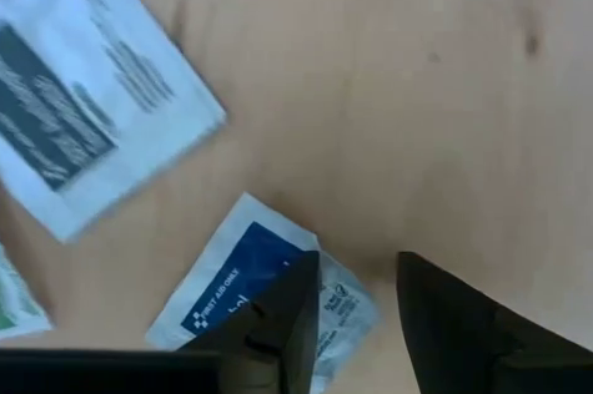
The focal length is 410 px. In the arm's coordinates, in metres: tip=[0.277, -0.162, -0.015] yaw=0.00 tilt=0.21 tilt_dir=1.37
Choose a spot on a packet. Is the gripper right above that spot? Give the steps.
Packet: pixel (257, 245)
Where the gripper would land: (344, 271)
Gap right in the image: about -0.022 m
Gap up in the image: about 0.010 m
Image right, in the arm's axes = (cos(yaw), sin(yaw)) = (cos(0.00), sin(0.00)) = (1.000, 0.000)
Image up, in the arm's axes = (-sin(yaw), cos(yaw)) = (0.000, 1.000)
Move = gap right * image right + gap up * image up = -0.022 * (1.000, 0.000) + 0.010 * (0.000, 1.000) = (-0.022, 0.010) m
Target = tip + move = (0.277, -0.162) + (-0.022, 0.010) = (0.255, -0.152) m
Length of the move = sqrt((-0.022)^2 + 0.010^2) = 0.024 m
Lined up (within 0.02 m)? 0.024 >= 0.02, so no
